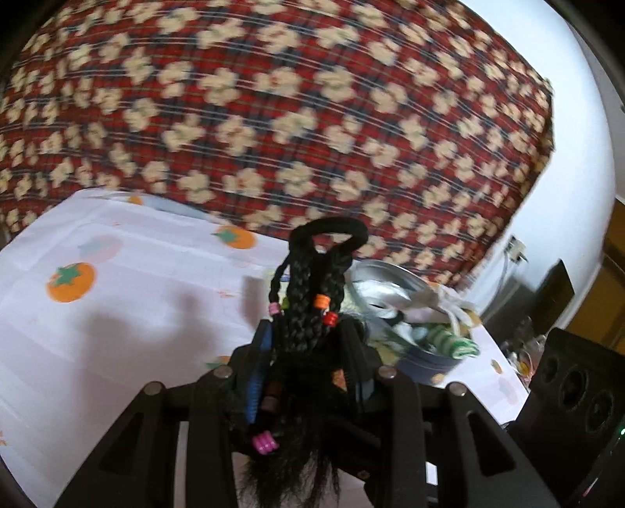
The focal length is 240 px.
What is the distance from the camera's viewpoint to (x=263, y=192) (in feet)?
1.480

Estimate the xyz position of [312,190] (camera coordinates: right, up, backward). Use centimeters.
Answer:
(1.3, 15.4, -46.3)

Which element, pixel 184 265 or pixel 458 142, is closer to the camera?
pixel 184 265

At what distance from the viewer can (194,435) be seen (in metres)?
0.048

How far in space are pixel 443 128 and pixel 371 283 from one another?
0.399 meters

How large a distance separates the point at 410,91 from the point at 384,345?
1.554 feet

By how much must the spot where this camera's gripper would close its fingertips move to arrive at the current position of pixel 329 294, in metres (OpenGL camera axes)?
(0.012, 0.022, 0.016)

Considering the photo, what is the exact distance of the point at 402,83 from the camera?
0.338m

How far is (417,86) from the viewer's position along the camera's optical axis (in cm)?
34.1

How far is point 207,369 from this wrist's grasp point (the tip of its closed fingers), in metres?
0.153

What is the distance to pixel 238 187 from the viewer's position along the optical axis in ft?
1.432

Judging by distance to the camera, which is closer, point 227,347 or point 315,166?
point 227,347

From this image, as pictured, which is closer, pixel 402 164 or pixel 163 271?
pixel 163 271

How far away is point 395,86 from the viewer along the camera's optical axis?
1.126 ft

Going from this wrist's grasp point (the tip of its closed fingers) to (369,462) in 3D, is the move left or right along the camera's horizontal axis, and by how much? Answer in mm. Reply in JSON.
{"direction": "right", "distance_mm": 24}

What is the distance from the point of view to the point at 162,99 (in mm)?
296

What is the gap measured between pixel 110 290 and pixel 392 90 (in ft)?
1.889

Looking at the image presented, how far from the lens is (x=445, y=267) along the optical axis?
0.680 meters

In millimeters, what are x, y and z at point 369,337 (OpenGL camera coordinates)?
(87, -95, -306)

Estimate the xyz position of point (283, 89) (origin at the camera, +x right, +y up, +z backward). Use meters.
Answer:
(-0.039, 0.312, -0.332)

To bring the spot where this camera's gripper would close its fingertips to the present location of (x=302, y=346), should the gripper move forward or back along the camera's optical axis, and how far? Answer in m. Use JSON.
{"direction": "back", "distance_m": 0.025}

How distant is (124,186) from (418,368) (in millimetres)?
658

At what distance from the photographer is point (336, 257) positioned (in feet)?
0.396

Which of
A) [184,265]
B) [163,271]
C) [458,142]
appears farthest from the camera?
[458,142]

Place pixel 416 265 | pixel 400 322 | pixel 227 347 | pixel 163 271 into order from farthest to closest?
1. pixel 416 265
2. pixel 400 322
3. pixel 163 271
4. pixel 227 347

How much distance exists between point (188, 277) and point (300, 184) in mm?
274

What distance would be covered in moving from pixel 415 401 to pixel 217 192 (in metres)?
0.472
